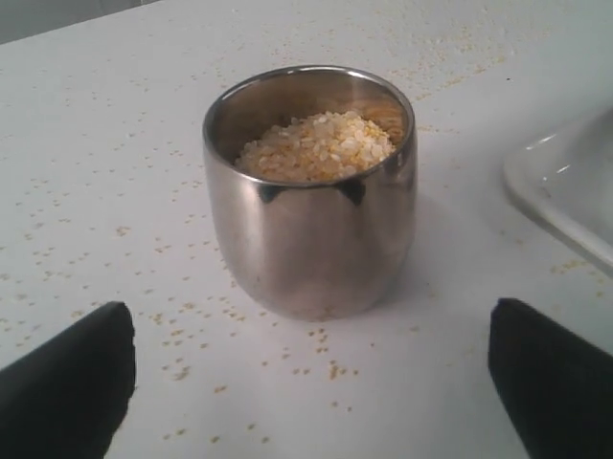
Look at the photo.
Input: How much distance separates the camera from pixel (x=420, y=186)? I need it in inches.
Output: Roughly 9.3 in.
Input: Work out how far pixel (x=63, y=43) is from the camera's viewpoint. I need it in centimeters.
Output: Roughly 38.0 cm.
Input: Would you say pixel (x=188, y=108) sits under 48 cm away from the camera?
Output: Yes.
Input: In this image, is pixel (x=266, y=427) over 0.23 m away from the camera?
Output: No.
